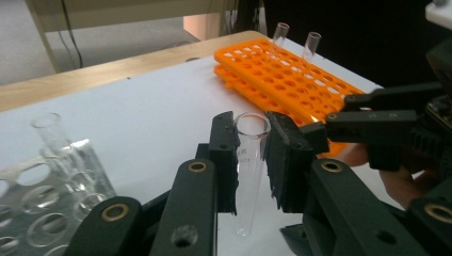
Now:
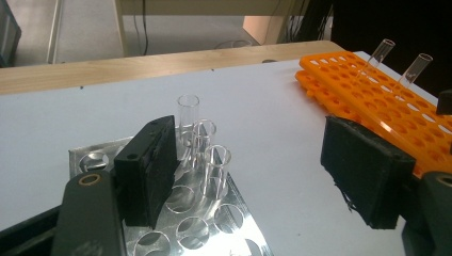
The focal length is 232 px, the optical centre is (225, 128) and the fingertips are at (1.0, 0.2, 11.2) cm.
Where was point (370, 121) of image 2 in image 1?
[282, 103]
